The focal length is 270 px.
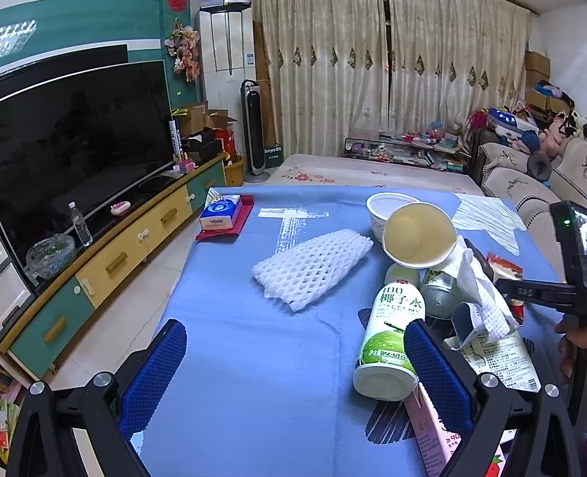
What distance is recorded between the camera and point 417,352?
0.296ft

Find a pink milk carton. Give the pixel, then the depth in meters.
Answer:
(437, 437), 0.126 meters

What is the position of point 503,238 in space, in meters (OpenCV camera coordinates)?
(0.375, -0.005, 0.368)

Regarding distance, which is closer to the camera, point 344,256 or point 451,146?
point 344,256

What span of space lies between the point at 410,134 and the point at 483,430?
288.2 cm

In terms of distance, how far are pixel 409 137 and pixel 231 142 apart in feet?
5.63

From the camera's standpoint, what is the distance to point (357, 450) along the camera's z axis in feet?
0.51

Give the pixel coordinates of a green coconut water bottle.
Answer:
(389,342)

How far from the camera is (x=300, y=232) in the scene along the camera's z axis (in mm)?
408

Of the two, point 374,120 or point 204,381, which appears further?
point 374,120

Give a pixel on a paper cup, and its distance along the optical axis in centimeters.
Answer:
[419,242], 24.5 centimeters

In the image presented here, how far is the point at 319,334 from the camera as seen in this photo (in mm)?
253

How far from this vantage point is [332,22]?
6.576 feet

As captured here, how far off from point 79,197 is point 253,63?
6.348ft

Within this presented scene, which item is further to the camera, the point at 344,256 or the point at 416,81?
the point at 416,81

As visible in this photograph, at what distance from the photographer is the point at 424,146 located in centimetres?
221.1

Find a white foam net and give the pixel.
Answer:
(311, 268)

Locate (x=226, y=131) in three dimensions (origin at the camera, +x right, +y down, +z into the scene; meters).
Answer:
(-0.577, -0.937, 2.152)

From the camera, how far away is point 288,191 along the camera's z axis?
0.48 m

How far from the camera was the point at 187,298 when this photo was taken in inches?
11.74

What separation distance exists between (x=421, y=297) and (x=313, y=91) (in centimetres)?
273.7
